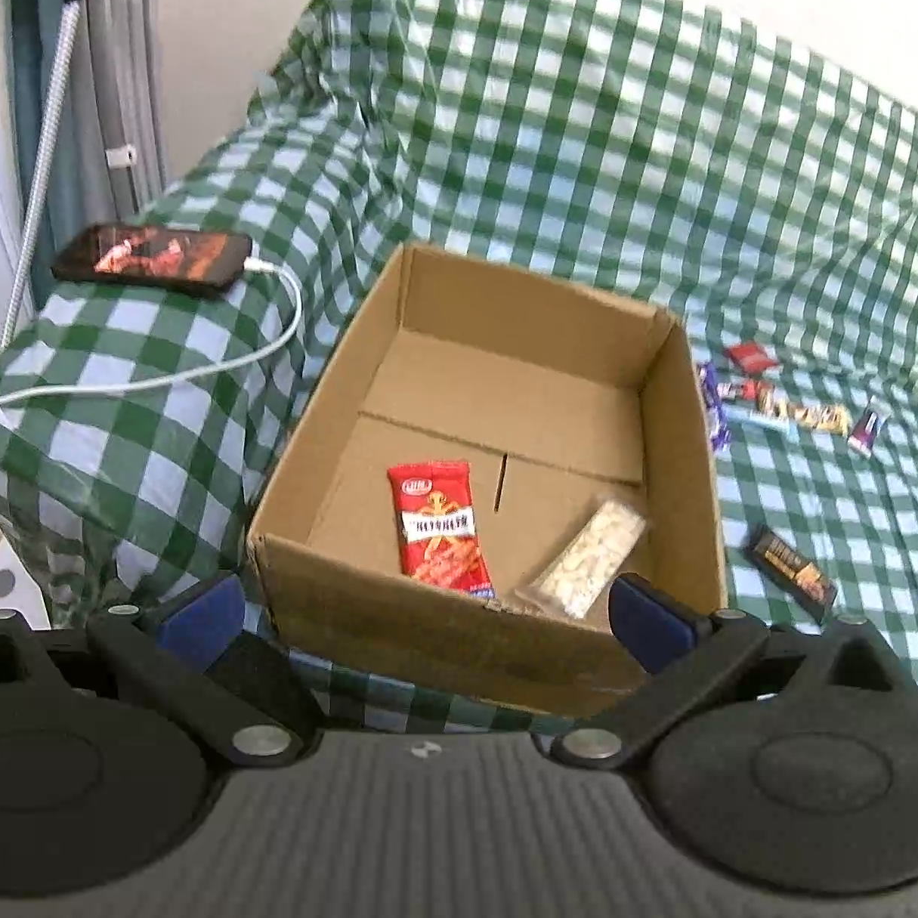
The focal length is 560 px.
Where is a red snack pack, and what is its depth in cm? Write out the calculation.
Location: (439, 548)
Edge pixels: (401, 540), (474, 525)
Span in pixels = sqrt((474 - 401)**2 + (540 - 525)**2) = 75 px
Physical span ~ 5.6 cm
Distance from the camera = focal length * physical span / span in pixels = 560 * 5.6 / 75 = 41.8 cm
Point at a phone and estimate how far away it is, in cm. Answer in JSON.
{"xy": [191, 261], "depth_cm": 38.5}
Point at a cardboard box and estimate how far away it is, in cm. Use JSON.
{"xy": [565, 391], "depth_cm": 55.1}
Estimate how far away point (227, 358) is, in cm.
38.1
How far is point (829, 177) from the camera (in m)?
0.624
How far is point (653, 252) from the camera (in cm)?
72.9
